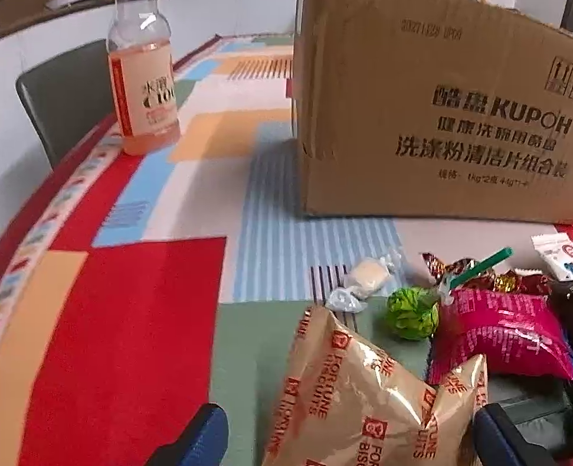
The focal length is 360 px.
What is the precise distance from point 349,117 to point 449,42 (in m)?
0.068

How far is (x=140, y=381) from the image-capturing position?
0.147 m

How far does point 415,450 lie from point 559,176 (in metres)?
0.225

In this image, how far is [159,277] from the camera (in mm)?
199

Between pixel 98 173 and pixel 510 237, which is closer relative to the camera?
pixel 510 237

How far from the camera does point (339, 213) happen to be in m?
0.231

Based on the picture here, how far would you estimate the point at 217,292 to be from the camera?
188mm

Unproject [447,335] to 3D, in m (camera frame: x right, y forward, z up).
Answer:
(0.071, 0.145, -0.044)

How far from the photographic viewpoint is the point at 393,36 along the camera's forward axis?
0.519 feet

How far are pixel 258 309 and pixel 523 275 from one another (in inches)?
5.82

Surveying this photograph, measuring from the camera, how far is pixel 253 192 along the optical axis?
0.264m

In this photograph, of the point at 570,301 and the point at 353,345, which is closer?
the point at 353,345

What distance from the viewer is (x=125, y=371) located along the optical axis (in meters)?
0.151

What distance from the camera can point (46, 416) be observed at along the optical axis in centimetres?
13.0

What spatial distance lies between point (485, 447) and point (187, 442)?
8.8 cm

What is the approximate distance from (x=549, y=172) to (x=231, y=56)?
70.7cm

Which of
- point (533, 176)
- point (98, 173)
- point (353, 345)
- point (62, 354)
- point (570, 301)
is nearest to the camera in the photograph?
point (353, 345)

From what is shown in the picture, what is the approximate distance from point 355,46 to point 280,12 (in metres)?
1.909

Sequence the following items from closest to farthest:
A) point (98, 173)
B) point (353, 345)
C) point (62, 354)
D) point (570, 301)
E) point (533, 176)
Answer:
point (353, 345) < point (570, 301) < point (62, 354) < point (533, 176) < point (98, 173)

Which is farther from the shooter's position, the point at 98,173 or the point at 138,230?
the point at 98,173

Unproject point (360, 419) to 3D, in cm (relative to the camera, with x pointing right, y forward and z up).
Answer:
(2.1, 9.4, -5.4)

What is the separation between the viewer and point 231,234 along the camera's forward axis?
22.7 centimetres

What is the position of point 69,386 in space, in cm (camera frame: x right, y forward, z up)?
(-11.0, 14.3, -6.6)
